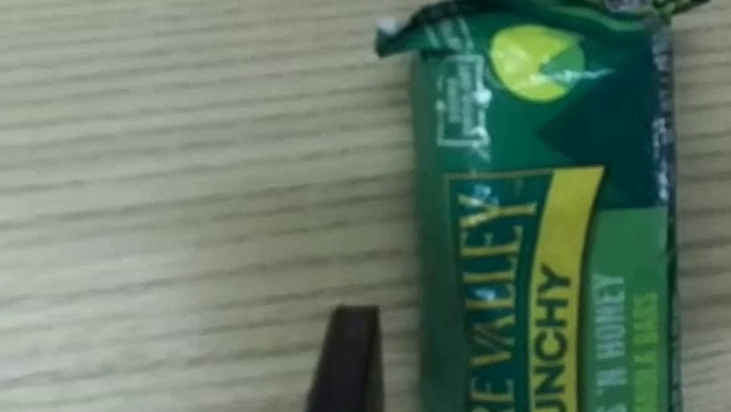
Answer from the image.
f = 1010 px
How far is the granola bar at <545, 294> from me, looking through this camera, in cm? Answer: Seen from the camera, the granola bar at <545, 294> lies at a depth of 15.5 centimeters.
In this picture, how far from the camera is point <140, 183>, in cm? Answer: Point <140, 183> appears at a camera distance of 17.5 centimeters.
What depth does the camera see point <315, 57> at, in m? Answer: The range from the camera to point <315, 57> is 0.173 meters.
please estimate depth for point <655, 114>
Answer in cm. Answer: In camera coordinates, point <655, 114> has a depth of 15.4 centimeters.
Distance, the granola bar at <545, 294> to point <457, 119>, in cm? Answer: Measured point to point, the granola bar at <545, 294> and point <457, 119> are 3.0 centimeters apart.
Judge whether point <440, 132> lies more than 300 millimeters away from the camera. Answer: no
